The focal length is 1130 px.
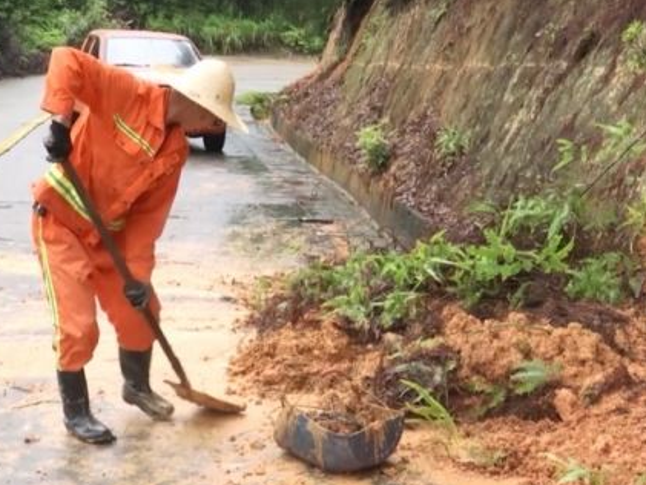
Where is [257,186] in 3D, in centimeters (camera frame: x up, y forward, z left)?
(62, 1251, 73)

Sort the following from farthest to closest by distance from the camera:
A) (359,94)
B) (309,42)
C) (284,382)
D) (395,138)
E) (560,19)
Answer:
(309,42)
(359,94)
(395,138)
(560,19)
(284,382)

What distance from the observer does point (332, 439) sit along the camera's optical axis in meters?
4.38

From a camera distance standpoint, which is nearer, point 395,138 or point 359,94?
point 395,138

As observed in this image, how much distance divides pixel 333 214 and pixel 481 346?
589 cm

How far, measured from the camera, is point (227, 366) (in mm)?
5835

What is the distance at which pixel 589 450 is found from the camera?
4.17 m

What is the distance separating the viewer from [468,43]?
10.3m

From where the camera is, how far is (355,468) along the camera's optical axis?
14.4 ft

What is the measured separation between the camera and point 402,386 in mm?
4881

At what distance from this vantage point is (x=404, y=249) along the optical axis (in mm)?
8545

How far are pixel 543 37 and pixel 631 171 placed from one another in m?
2.60

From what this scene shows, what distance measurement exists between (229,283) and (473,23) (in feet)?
13.5

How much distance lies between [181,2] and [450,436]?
3807cm

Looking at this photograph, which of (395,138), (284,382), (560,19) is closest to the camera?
(284,382)

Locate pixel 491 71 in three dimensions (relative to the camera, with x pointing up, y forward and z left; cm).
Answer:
(140, 917, -138)

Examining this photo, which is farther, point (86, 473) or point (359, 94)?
point (359, 94)

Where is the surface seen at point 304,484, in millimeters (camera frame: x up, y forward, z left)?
(-934, 4352, 71)

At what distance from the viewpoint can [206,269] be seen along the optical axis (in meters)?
8.14

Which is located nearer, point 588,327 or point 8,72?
point 588,327

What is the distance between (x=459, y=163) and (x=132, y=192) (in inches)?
169

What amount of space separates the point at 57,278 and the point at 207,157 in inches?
395

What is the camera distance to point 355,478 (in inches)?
173
